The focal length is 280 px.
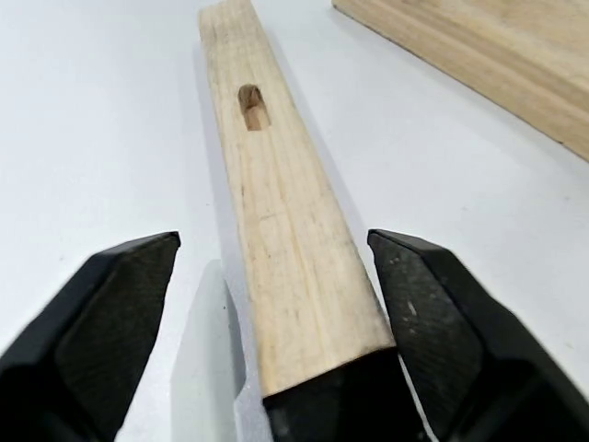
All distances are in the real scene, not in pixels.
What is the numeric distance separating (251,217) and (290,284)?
2.9 cm

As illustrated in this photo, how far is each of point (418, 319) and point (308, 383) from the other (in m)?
0.032

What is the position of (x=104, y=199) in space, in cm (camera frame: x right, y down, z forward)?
(-9.3, -1.7, 13.6)

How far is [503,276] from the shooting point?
0.103 meters

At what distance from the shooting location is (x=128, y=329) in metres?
0.067

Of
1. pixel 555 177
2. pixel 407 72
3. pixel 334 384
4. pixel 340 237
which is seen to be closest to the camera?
pixel 334 384

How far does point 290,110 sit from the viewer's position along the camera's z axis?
12.8cm

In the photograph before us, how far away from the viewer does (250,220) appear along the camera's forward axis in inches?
3.92

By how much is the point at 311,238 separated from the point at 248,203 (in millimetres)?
28

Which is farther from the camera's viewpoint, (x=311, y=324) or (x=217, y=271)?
(x=217, y=271)

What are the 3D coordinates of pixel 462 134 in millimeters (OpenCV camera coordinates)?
(87, -51, 145)

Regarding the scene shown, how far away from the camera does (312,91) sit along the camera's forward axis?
0.569 feet

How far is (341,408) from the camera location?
6.4 cm

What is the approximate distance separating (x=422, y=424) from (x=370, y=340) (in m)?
0.021

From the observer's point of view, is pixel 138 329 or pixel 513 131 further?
pixel 513 131

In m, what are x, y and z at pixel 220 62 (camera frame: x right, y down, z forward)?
(-0.041, -0.095, 0.154)

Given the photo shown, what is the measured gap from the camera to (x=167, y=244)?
86 mm

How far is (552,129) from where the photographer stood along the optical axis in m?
0.138

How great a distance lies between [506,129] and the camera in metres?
0.145

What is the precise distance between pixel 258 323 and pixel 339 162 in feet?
0.303

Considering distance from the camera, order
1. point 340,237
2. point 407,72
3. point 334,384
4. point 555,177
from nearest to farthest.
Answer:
point 334,384 < point 340,237 < point 555,177 < point 407,72

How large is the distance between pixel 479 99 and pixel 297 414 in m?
0.183

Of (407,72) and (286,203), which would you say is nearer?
(286,203)
